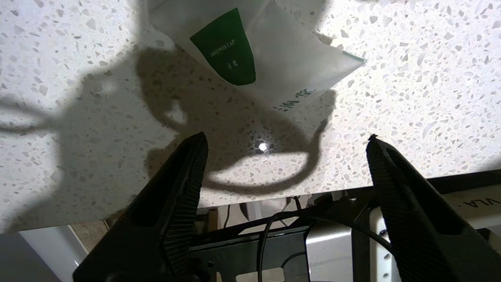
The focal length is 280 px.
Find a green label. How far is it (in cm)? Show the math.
Pixel: (221, 42)
Edges: (212, 21), (254, 81)
Span in pixels = √((254 − 212)² + (81 − 21)²) = 73 px
Physical span ≈ 2.9 cm
Distance from the camera = focal length × physical span ÷ span in pixels = 280 × 2.9 ÷ 73 = 11.1 cm
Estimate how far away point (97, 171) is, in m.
0.180
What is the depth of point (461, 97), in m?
0.183
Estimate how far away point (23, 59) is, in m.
0.137
